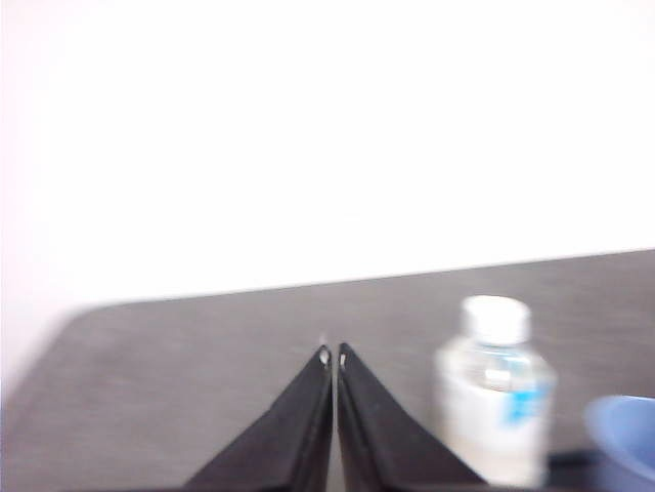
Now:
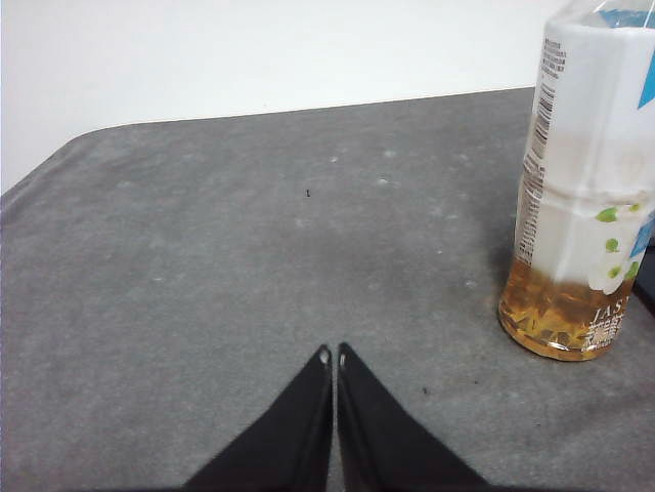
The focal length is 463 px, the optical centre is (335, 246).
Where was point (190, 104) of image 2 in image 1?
[167, 286]
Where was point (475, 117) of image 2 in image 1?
[411, 302]
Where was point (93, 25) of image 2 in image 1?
[86, 227]
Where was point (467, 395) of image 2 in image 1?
out of view
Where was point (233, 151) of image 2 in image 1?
[206, 339]
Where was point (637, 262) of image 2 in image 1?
out of view
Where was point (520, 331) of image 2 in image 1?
out of view
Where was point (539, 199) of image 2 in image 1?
hidden
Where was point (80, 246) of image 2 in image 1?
[72, 460]
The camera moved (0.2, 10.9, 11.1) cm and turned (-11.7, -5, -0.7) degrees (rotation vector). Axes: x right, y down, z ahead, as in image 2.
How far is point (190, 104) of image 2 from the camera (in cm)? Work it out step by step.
Same point in image 1: (167, 286)
Lens distortion: small
With the camera's turn undone = (167, 286) rotated by (11.7, 5, 0.7) degrees = (211, 189)
Shift in y = 189 − 104 = 85 px
Pixels from centre = 189 − 246 = -57 px
Depth = (focal length × move down − pixels from centre × move ahead) ÷ shift = (463 × 10.9 − (-57) × 11.1) ÷ 85 = (5046.7 − (-632.7)) ÷ 85 = 5679.4 ÷ 85 = 66.8 cm
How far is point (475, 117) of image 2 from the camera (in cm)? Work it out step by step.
Same point in image 1: (411, 302)
Lens distortion: small
With the camera's turn undone = (411, 302) rotated by (11.7, 5, 0.7) degrees = (453, 208)
Shift in y = 208 − 117 = 91 px
Pixels from centre = 208 − 246 = -38 px
Depth = (focal length × move down − pixels from centre × move ahead) ÷ shift = (463 × 10.9 − (-38) × 11.1) ÷ 91 = (5046.7 − (-421.8)) ÷ 91 = 5468.5 ÷ 91 = 60.1 cm
